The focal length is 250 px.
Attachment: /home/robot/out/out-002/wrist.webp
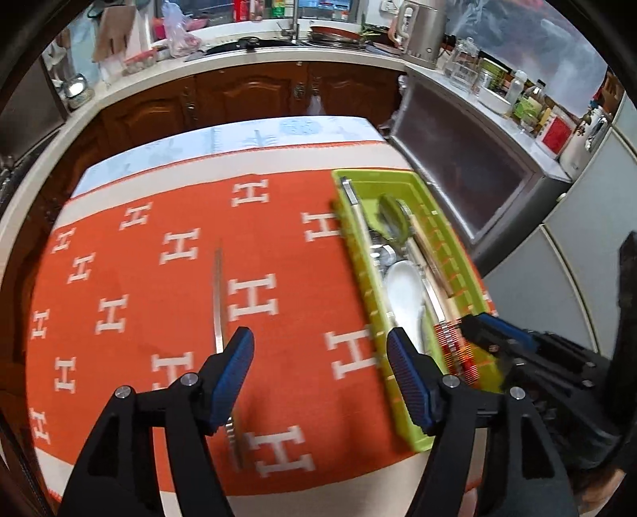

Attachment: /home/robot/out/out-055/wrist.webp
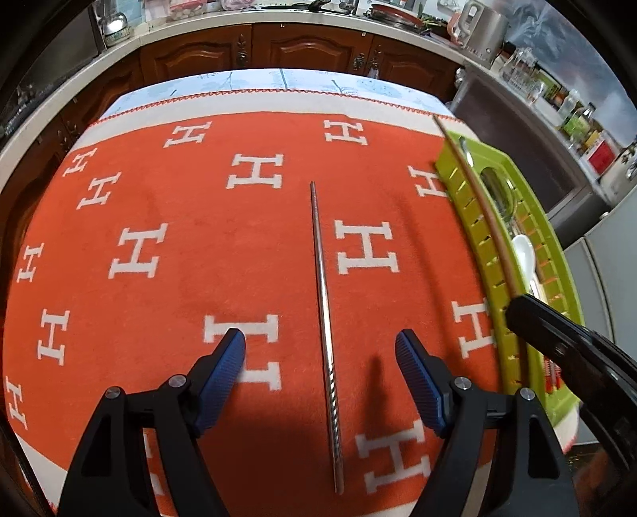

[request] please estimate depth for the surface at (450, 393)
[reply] ~7 centimetres
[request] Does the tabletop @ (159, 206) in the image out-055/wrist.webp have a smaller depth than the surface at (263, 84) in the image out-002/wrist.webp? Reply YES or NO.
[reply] YES
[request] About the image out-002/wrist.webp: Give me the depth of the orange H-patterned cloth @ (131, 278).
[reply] ~23 centimetres
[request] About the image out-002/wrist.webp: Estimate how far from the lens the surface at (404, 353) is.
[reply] ~10 centimetres
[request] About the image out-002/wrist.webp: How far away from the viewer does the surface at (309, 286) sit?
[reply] ~25 centimetres
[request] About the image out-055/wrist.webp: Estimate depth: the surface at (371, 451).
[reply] ~12 centimetres
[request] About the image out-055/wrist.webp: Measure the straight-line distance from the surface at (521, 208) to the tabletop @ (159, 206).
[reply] ~39 centimetres
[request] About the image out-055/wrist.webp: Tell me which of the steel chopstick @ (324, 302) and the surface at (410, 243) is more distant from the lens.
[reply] The surface at (410, 243)
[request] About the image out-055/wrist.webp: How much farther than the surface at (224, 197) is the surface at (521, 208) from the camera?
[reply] ~4 centimetres
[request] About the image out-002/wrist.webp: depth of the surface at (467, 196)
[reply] ~61 centimetres
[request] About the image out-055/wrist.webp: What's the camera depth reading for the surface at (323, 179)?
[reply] ~20 centimetres
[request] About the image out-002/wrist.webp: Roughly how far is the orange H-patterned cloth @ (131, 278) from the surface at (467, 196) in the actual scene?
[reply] ~80 centimetres
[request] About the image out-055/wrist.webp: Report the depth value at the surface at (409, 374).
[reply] ~10 centimetres
